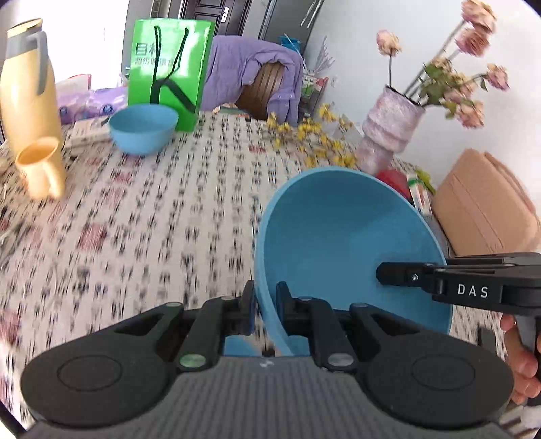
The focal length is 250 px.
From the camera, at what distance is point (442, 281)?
5.73 inches

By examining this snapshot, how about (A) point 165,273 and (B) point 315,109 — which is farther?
(B) point 315,109

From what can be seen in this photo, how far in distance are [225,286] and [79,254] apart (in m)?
0.21

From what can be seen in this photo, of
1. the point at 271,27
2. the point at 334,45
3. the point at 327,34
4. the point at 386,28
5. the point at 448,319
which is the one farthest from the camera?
the point at 271,27

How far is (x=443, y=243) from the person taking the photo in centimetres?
47.6

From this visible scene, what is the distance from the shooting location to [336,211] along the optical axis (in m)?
0.20

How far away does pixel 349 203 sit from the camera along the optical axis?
0.19m

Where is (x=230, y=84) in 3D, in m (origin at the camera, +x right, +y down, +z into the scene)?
(-0.172, -0.643, 1.018)

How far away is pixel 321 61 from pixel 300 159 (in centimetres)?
194.0

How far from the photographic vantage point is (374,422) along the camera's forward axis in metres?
0.04

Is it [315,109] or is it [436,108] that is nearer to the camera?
[436,108]

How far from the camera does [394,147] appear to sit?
0.57 metres

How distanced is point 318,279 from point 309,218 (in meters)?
0.05

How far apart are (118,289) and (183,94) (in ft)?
1.40

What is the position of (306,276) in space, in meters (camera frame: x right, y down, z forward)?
(0.031, 0.040, 0.195)

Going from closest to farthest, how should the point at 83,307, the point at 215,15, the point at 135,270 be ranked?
1. the point at 83,307
2. the point at 135,270
3. the point at 215,15

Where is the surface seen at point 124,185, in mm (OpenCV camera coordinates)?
(-249, -69, 387)

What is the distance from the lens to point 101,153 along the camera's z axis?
425 mm

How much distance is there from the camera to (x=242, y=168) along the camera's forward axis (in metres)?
0.50

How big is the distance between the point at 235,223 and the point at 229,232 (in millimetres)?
23

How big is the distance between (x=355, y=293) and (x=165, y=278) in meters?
0.23

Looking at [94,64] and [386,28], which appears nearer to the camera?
[386,28]

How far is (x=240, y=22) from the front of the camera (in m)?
3.33
